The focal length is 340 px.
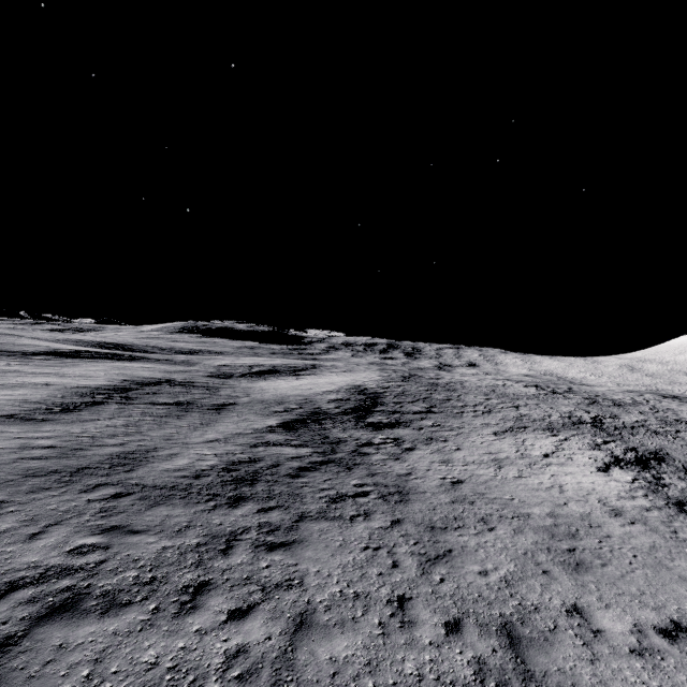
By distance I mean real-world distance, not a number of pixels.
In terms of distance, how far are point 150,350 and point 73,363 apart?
1721 inches

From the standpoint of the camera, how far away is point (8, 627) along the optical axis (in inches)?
210

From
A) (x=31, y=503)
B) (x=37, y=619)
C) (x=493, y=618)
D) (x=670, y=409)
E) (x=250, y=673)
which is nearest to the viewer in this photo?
(x=250, y=673)

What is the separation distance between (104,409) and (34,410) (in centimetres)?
289

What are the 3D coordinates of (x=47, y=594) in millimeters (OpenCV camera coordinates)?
(-5216, 4421, 6059)

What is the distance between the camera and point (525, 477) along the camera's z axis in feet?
55.3

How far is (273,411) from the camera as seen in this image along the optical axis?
24.3m

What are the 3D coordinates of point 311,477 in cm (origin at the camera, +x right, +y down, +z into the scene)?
(-127, 537, 1381)

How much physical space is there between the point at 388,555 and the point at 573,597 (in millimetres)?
4441

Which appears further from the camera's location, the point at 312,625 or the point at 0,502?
the point at 0,502

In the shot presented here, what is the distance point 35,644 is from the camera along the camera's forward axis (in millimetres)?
5125

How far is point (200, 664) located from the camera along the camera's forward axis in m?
5.20

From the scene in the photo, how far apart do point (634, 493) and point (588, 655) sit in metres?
12.9

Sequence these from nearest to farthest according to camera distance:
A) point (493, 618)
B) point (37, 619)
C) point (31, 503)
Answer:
1. point (37, 619)
2. point (493, 618)
3. point (31, 503)

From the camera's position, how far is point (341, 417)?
81.8 ft

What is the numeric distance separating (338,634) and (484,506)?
8.81m

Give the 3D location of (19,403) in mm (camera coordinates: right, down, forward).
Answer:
(-16842, 3100, 17875)

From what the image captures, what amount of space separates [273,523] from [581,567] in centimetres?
866

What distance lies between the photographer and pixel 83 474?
10.9m

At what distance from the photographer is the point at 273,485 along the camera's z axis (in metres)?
12.3

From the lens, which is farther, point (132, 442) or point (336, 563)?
point (132, 442)

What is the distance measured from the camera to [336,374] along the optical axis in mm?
47438

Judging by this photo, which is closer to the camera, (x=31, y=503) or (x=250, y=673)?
(x=250, y=673)
